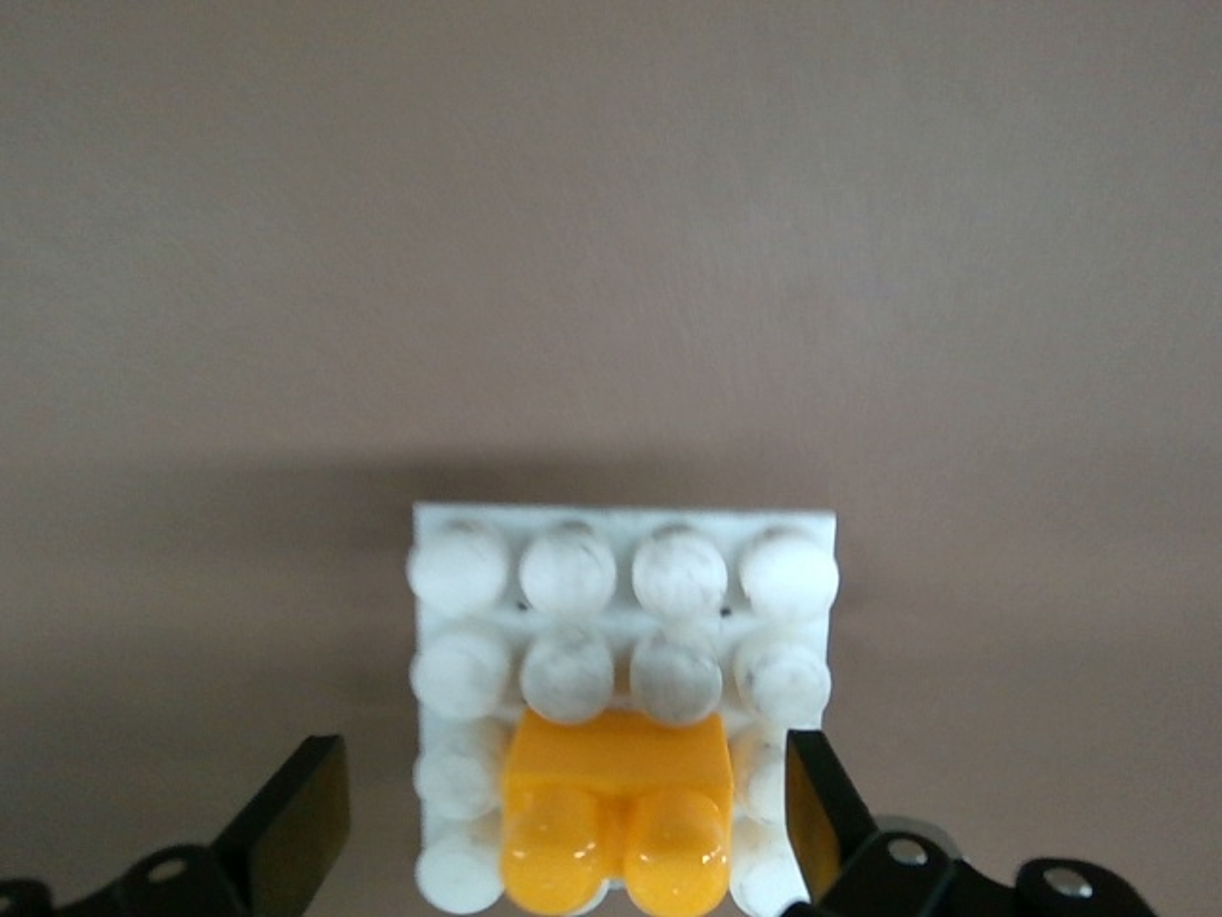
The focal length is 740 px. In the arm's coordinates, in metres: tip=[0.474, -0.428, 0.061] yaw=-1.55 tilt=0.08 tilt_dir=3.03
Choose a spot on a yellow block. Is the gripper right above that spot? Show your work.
Yellow block: pixel (615, 810)
Spot straight below the gripper: (581, 665)
Offset right in the picture ≈ 0.009 m
Offset up in the picture ≈ -0.024 m
Picture right, in the arm's axes = (cos(yaw), sin(yaw)) = (cos(-1.55), sin(-1.55)) = (0.021, -1.000)
Picture up, in the arm's axes = (-sin(yaw), cos(yaw)) = (1.000, 0.021)
Move = offset right · picture right + offset up · picture up = 0.009 · (0.021, -1.000) + (-0.024) · (1.000, 0.021) = (-0.024, -0.010) m
Target = tip + move = (0.474, -0.428) + (-0.024, -0.010) = (0.450, -0.438) m
Length of the move = √((-0.024)² + (-0.010)²) = 0.026 m
Lined up (within 0.02 m)? 0.026 ≥ 0.02, so no
